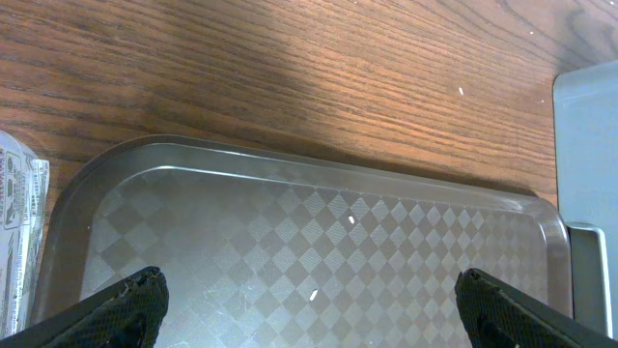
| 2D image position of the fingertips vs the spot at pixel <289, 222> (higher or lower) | Lower. |
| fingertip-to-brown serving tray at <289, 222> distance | 10 cm. |
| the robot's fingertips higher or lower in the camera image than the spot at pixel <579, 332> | Higher. |
